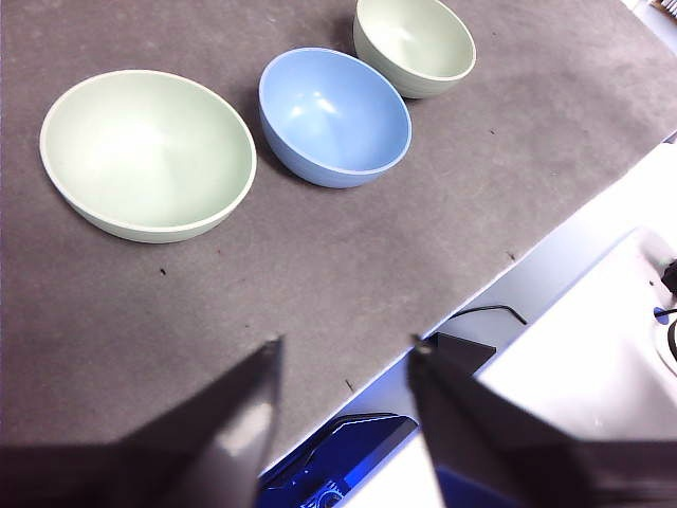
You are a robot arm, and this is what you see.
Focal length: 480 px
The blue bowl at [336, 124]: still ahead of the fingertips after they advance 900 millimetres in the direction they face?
no
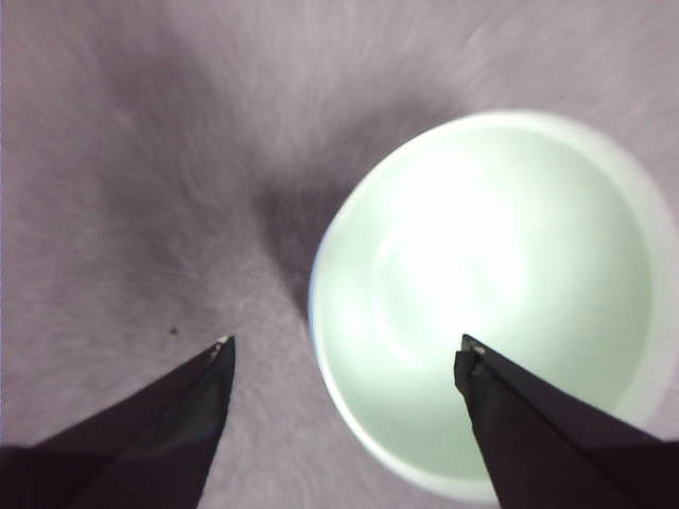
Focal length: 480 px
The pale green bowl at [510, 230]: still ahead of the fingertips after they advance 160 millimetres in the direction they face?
no
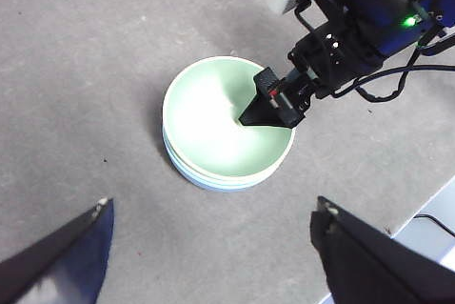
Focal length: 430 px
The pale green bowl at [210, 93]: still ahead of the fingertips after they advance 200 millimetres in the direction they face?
yes
